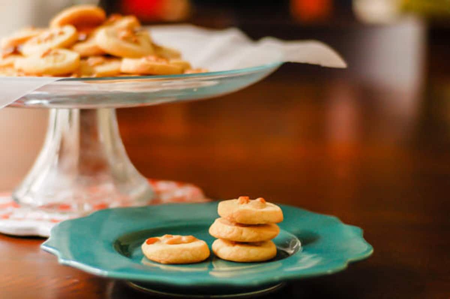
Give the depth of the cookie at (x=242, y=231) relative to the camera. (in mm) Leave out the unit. 670
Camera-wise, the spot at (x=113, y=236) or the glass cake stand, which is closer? spot at (x=113, y=236)
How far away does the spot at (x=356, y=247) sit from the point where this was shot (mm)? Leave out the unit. 665
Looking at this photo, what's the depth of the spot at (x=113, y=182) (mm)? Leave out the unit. 926
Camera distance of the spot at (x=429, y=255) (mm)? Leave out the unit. 757
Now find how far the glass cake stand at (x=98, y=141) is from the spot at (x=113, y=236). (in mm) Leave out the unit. 236
